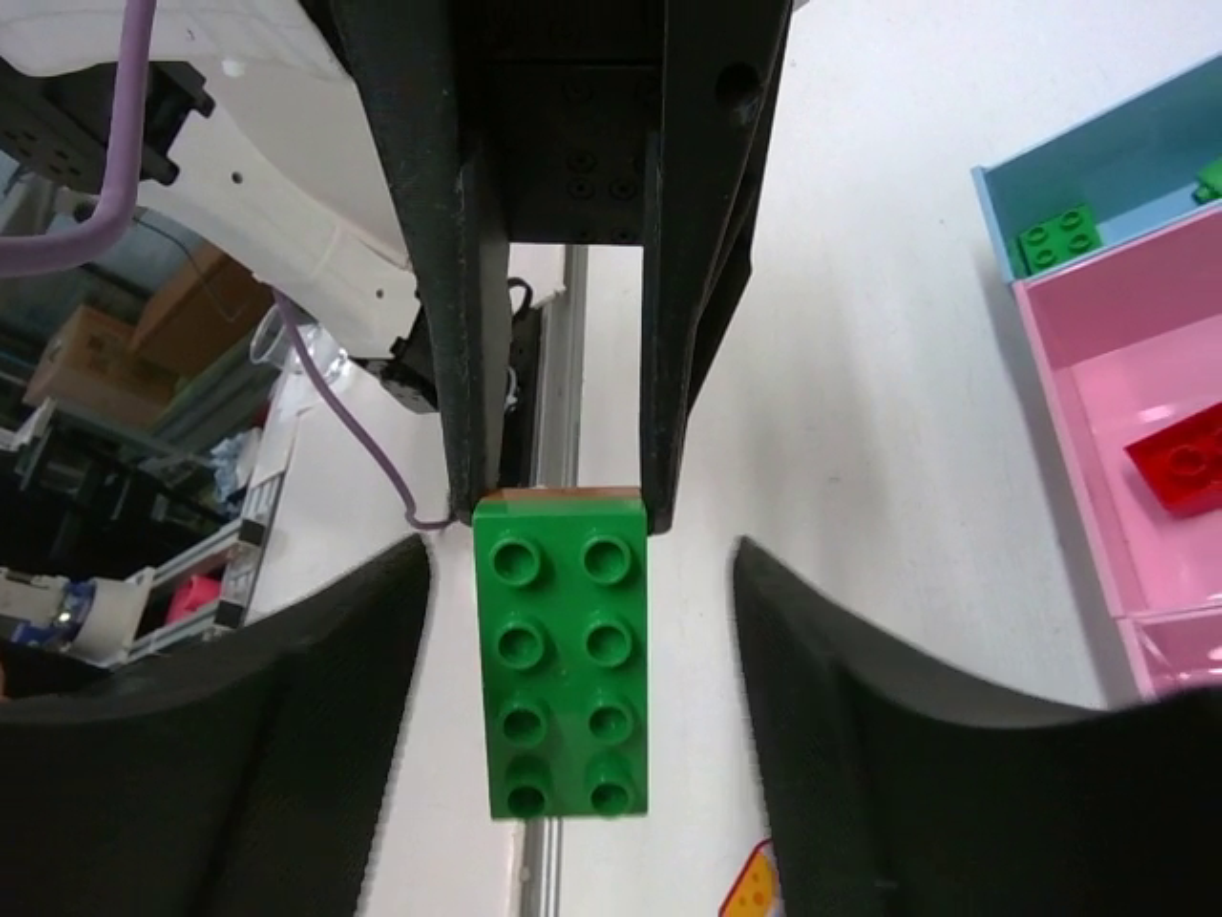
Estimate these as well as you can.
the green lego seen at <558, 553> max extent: 6.0 centimeters
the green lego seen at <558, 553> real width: 2.9 centimeters
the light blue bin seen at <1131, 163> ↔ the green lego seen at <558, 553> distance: 36.9 centimeters
